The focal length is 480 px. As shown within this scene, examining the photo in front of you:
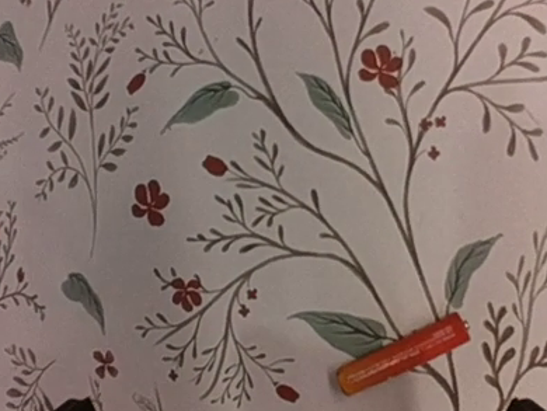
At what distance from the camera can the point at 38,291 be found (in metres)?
0.190

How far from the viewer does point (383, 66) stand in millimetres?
152

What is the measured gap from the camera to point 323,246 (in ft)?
0.508

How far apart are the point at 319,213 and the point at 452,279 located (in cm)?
4.8

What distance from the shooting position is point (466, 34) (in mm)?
144

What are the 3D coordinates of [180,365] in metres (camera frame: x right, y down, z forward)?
(-0.035, 0.059, 0.168)

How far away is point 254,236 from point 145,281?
4.7 centimetres

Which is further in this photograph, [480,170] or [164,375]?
[164,375]

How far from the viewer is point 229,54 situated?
0.168m

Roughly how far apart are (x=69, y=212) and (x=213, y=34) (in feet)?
0.303

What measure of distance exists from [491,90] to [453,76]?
13mm

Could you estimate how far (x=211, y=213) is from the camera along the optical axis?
16.7 centimetres

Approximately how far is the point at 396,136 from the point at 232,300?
7.8cm

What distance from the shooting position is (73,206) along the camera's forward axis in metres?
0.185

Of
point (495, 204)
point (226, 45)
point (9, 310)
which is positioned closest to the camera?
point (495, 204)

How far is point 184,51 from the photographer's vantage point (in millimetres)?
174

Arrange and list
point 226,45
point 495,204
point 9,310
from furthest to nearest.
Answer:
point 9,310 > point 226,45 > point 495,204

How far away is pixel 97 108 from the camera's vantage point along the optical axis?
0.185 m

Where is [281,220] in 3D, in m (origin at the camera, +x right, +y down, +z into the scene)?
(0.003, 0.005, 0.159)

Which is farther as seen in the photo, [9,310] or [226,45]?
[9,310]

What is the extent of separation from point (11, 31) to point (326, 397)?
0.717 feet

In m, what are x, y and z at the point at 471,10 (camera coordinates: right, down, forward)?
(0.067, -0.066, 0.144)

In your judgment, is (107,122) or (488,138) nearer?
(488,138)
